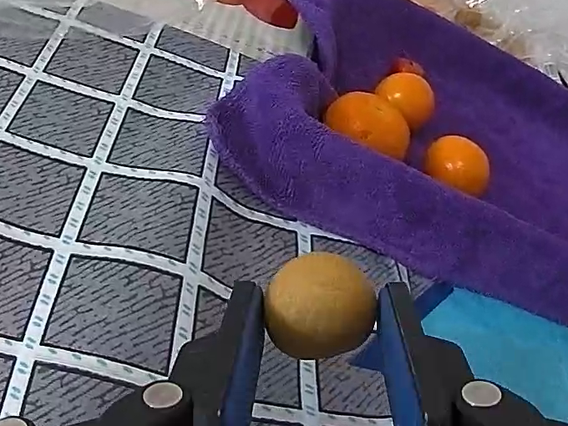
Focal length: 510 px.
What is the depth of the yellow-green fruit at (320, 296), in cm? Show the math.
Physical size: about 2.5 cm
Edge pixels: (320, 252), (320, 358)
Size in pixels = 358 - 252 = 106 px
Depth = focal length * physical size / size in pixels = 510 * 2.5 / 106 = 12.0 cm
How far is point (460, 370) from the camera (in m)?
0.09
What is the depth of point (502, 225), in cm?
19.6
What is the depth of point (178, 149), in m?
0.19
